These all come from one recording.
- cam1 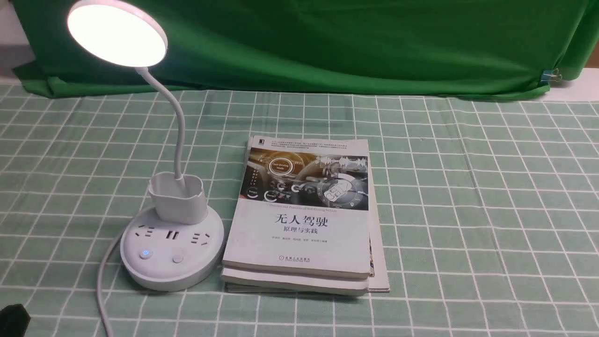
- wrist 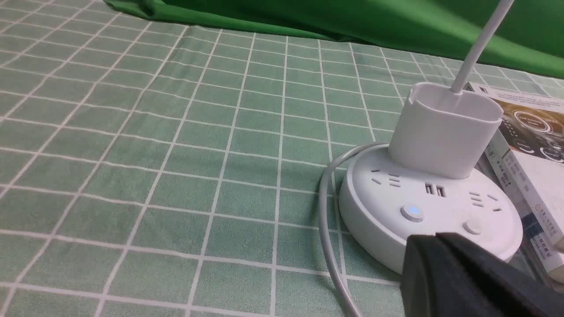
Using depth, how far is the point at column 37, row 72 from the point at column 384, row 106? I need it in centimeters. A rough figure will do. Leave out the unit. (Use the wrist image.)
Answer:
40
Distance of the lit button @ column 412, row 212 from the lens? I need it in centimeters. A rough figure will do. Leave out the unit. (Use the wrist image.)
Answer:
28
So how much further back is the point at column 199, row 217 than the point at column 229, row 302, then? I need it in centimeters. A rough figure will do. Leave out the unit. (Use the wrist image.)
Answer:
5
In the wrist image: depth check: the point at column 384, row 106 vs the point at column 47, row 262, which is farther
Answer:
point at column 384, row 106
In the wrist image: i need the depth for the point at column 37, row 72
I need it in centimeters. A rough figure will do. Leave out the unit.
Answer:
44
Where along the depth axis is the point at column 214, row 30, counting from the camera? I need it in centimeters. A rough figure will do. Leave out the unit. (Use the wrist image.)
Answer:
60
